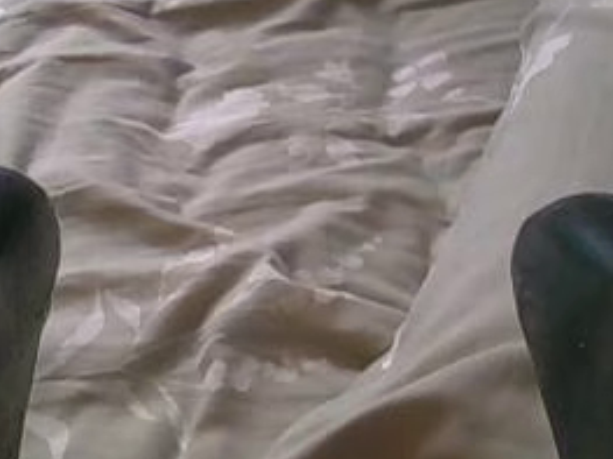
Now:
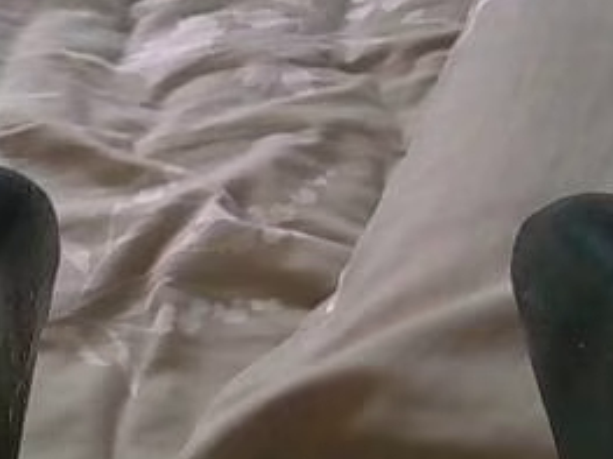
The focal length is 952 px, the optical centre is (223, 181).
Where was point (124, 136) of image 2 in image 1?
[172, 199]
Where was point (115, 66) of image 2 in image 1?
[162, 134]
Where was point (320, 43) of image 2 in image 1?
[363, 117]
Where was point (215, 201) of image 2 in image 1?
[266, 261]
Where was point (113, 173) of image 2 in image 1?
[162, 234]
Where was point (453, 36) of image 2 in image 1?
[495, 112]
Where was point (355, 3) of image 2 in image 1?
[396, 81]
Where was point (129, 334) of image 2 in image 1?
[179, 390]
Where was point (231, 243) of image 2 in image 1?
[283, 302]
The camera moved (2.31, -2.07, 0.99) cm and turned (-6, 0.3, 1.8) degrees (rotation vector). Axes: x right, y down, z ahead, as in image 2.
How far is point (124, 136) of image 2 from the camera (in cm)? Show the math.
Match in image 1: (172, 199)
Lens distortion: small
Corrected for the turn = (172, 199) rotated by (6, -0.3, -1.8) degrees = (166, 101)
Shift in x = 166 − 124 = 42 px
Pixels from centre = 166 − 223 = -57 px
Depth = (focal length × move right − pixels from centre × move ahead) / shift = (952 × 2.31 − (-57) × 0.99) / 42 = (2199.12 − (-56.43)) / 42 = 2255.55 / 42 = 53.7 cm
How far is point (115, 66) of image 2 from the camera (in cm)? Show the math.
Match in image 1: (162, 134)
Lens distortion: small
Corrected for the turn = (162, 134) rotated by (6, -0.3, -1.8) degrees = (153, 35)
Shift in x = 153 − 115 = 38 px
Pixels from centre = 153 − 223 = -70 px
Depth = (focal length × move right − pixels from centre × move ahead) / shift = (952 × 2.31 − (-70) × 0.99) / 38 = (2199.12 − (-69.3)) / 38 = 2268.42 / 38 = 59.7 cm
